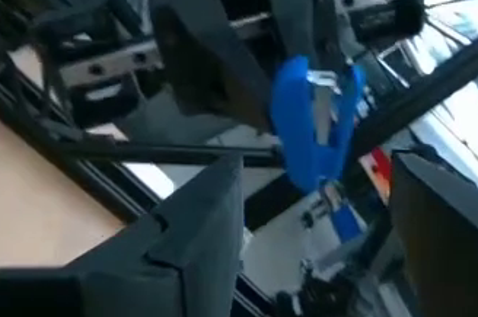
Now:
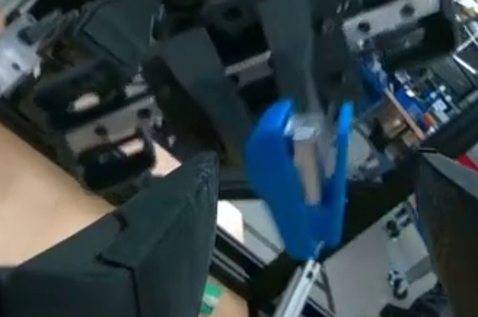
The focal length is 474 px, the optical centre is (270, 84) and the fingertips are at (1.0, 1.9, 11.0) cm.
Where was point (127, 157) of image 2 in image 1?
[114, 98]
